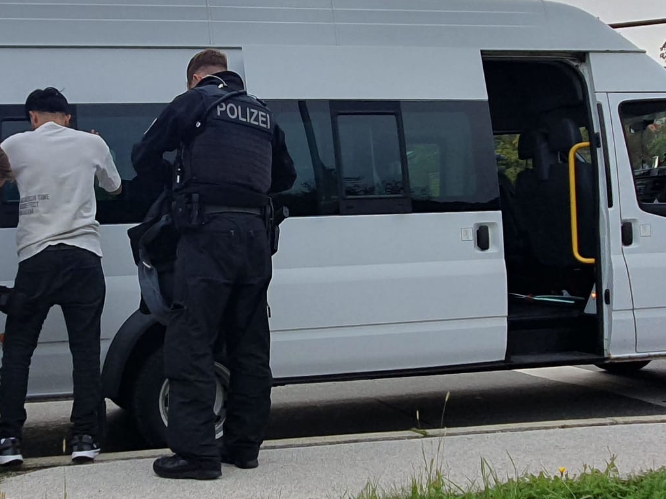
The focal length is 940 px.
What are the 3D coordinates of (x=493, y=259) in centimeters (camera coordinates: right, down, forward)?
(100, 6, 608)

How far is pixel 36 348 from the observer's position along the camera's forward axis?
510 cm

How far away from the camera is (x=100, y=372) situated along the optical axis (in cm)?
491

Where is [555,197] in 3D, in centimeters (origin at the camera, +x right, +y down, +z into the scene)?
(158, -37, 698)

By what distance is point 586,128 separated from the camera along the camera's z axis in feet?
22.3

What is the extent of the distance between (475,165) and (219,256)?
2318 mm

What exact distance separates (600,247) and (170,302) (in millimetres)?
3236

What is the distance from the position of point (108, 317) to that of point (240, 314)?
102cm

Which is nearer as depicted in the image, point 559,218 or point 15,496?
point 15,496

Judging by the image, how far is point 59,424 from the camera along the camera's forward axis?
6.88 metres

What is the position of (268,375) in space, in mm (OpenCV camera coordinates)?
(-328, 631, 4717)

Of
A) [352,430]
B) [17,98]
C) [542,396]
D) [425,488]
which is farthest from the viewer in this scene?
[542,396]

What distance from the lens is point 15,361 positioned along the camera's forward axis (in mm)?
4758

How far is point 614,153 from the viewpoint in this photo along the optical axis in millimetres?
6556

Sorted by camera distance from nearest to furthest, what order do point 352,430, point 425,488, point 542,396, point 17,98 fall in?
1. point 425,488
2. point 17,98
3. point 352,430
4. point 542,396

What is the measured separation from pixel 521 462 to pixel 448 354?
1.30m

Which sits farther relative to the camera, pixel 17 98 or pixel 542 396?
pixel 542 396

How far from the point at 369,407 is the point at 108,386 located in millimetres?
2760

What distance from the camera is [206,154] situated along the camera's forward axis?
4.44m

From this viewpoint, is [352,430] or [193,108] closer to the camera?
[193,108]

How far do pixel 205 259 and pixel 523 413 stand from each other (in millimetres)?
3533

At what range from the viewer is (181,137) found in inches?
176

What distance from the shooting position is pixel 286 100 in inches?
223
